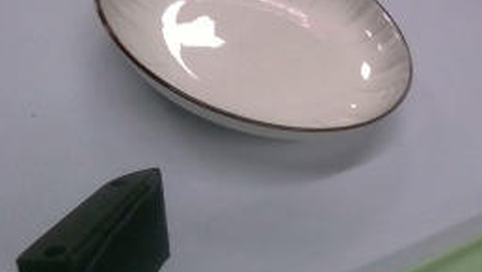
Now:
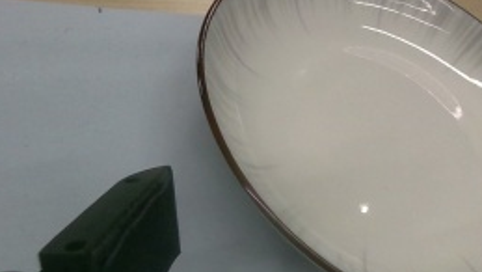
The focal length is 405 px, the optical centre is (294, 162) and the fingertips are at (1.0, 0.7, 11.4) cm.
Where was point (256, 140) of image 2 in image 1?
[151, 49]
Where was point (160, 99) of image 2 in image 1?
[76, 33]
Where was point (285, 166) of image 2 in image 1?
[176, 64]
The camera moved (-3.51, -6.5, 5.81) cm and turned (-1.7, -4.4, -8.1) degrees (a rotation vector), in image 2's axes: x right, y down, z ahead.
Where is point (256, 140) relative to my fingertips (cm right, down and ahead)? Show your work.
In image 1: (151, 49)
Lens distortion: small
Without the rotation = (151, 49) rotated by (1.7, 4.4, 8.1) degrees = (202, 22)
Parallax in y = 22 - 140 = -118 px
Pixels from centre = 22 - 162 = -140 px
Depth = (focal length × move down - pixels from centre × move ahead) / parallax = (405 × (-6.5) - (-140) × 5.81) / (-118) = (-2632.5 - (-813.4)) / (-118) = -1819.1 / (-118) = 15.4 cm
Right of the camera = (x - centre x) × depth / focal length = (256 - 294) × 15.4 / 405 = -1.4 cm
Down from the camera = (y - centre y) × depth / focal length = (140 - 162) × 15.4 / 405 = -0.8 cm
Offset = (right, down, depth) - fingertips = (-1.4, -0.8, 15.4) - (1.0, 0.7, 11.4) = (-2.4, -1.5, 4.0) cm
Is that point where the fingertips would close? no
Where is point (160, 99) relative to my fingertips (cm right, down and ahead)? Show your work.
In image 1: (76, 33)
Lens distortion: small
Without the rotation = (76, 33) rotated by (1.7, 4.4, 8.1) degrees = (133, -2)
Parallax in y = -2 - 99 = -101 px
Pixels from centre = -2 - 162 = -164 px
Depth = (focal length × move down - pixels from centre × move ahead) / parallax = (405 × (-6.5) - (-164) × 5.81) / (-101) = (-2632.5 - (-952.84)) / (-101) = -1679.66 / (-101) = 16.6 cm
Right of the camera = (x - centre x) × depth / focal length = (160 - 294) × 16.6 / 405 = -5.5 cm
Down from the camera = (y - centre y) × depth / focal length = (99 - 162) × 16.6 / 405 = -2.6 cm
Offset = (right, down, depth) - fingertips = (-5.5, -2.6, 16.6) - (1.0, 0.7, 11.4) = (-6.5, -3.3, 5.2) cm
Is that point where the fingertips would close? no
